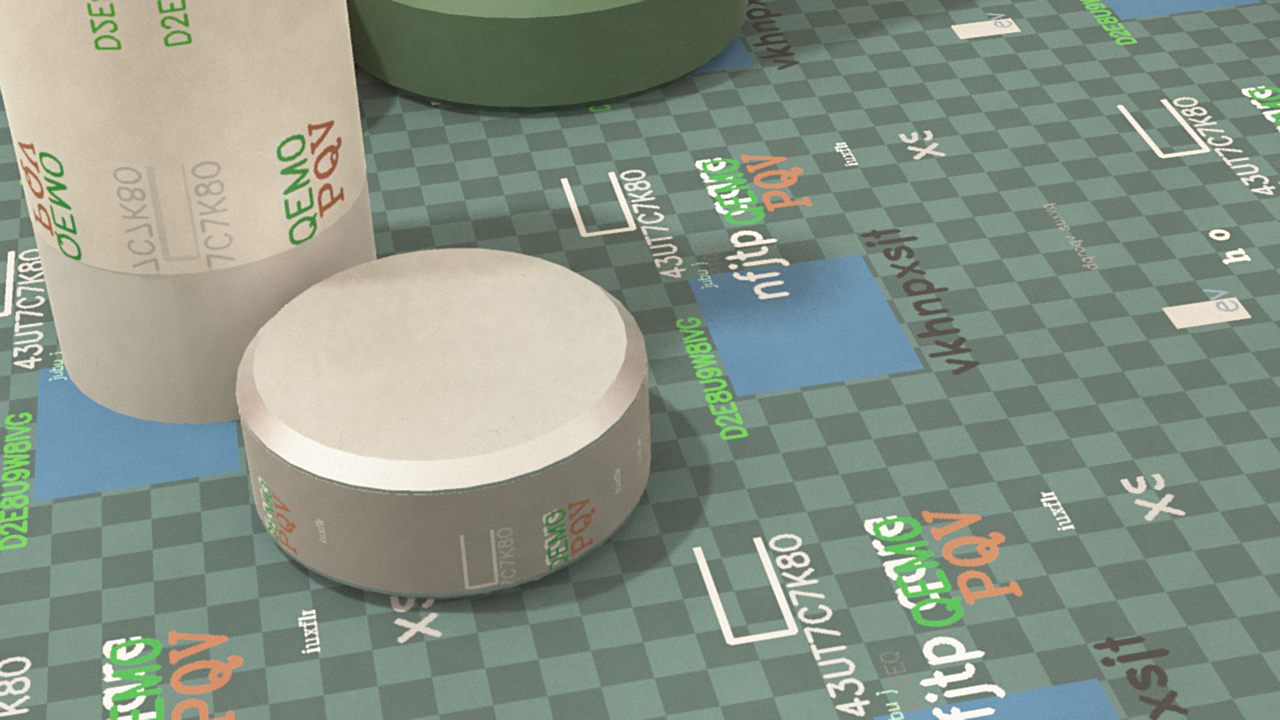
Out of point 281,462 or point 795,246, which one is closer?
point 281,462

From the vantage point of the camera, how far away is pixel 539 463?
0.413 metres

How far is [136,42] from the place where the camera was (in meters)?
0.426

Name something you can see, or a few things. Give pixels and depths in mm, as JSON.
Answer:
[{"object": "can", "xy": [446, 422], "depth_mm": 419}]

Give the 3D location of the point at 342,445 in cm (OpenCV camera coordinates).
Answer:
(-5.8, 1.7, 41.4)

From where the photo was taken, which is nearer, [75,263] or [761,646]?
[761,646]

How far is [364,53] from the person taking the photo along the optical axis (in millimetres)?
608

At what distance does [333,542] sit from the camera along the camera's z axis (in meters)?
0.422

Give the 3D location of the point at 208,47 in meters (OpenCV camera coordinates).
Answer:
(-0.087, -0.063, 0.430)

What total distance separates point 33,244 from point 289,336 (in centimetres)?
13.2

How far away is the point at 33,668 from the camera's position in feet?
1.366

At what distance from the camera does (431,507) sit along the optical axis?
1.347 feet

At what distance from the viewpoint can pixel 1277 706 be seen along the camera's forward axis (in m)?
0.397

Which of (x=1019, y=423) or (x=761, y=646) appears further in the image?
(x=1019, y=423)

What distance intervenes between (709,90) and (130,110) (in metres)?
0.211

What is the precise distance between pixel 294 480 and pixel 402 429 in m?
0.024

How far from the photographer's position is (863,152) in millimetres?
572

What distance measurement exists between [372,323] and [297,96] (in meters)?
0.050
